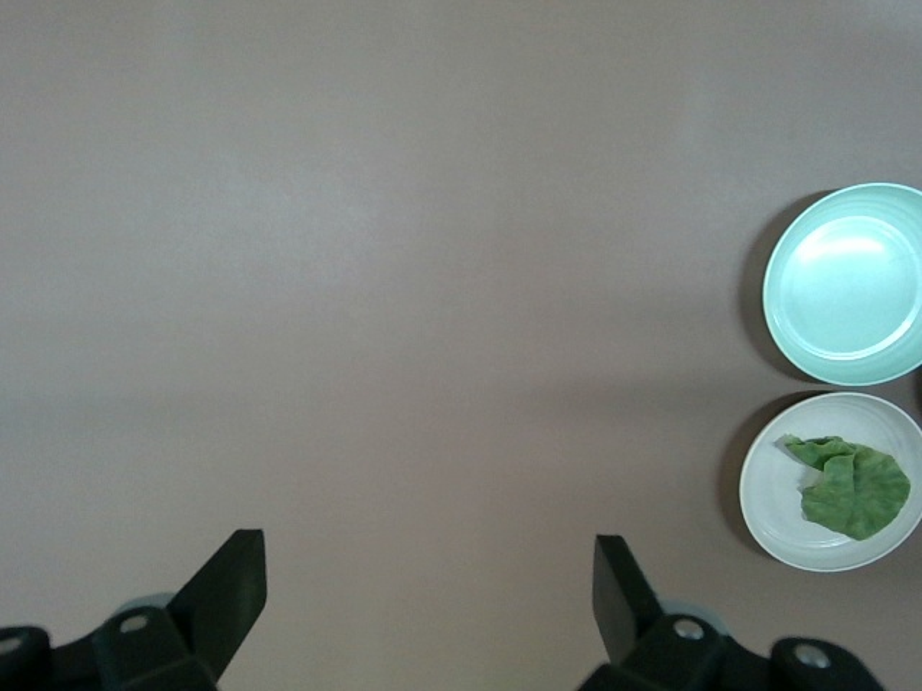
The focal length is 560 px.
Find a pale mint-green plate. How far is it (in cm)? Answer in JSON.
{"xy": [843, 274], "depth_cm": 56.1}
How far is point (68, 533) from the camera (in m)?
0.625
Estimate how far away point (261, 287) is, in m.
0.578
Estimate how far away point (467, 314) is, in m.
0.579
